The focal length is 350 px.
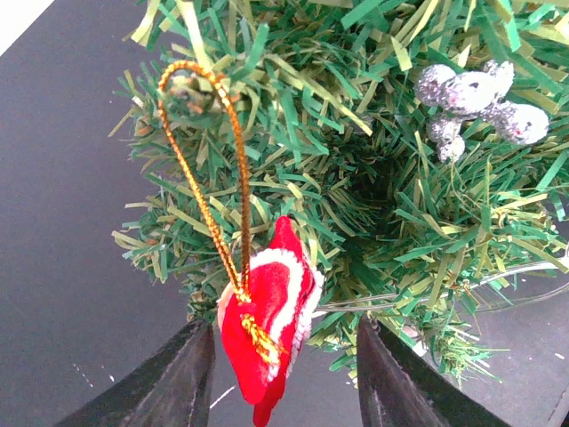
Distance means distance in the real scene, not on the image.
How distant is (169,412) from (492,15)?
92mm

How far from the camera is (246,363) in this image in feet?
0.23

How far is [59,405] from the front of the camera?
319 millimetres

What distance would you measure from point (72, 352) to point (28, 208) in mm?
167

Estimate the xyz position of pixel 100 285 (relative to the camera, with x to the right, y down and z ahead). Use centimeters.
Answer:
(-18.6, 6.9, 34.6)

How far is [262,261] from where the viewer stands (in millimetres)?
77

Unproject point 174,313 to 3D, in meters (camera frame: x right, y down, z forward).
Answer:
(-0.105, 0.092, 0.328)

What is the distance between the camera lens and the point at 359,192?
0.13 m

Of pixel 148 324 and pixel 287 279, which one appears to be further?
pixel 148 324

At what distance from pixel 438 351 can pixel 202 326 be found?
3.92 inches

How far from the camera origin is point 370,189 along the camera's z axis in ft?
0.42

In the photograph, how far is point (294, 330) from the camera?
7.7 centimetres

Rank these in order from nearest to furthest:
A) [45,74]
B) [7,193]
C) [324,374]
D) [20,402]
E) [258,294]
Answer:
[258,294]
[324,374]
[20,402]
[7,193]
[45,74]

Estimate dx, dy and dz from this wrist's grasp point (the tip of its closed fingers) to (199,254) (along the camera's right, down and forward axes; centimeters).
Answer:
(-2.7, -2.1, 1.2)

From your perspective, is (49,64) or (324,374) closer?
(324,374)

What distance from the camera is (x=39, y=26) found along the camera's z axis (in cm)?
44.8

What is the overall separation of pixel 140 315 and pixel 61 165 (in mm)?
198

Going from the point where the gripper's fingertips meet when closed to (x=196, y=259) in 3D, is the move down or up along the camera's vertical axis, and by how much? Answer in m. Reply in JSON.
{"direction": "up", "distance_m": 0.020}

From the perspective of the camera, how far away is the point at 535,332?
285 millimetres

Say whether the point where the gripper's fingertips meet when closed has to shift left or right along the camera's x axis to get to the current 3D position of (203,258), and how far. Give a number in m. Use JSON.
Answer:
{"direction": "left", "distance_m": 0.026}

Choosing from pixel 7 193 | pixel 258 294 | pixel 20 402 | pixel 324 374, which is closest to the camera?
pixel 258 294

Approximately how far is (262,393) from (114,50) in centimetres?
47.1

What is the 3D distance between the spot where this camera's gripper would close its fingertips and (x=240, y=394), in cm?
24.3

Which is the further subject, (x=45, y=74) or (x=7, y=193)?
(x=45, y=74)

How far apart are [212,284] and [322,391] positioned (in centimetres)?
23.0

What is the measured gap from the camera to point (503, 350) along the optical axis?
284mm

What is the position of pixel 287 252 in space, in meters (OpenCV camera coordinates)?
(0.000, 0.008, 0.080)
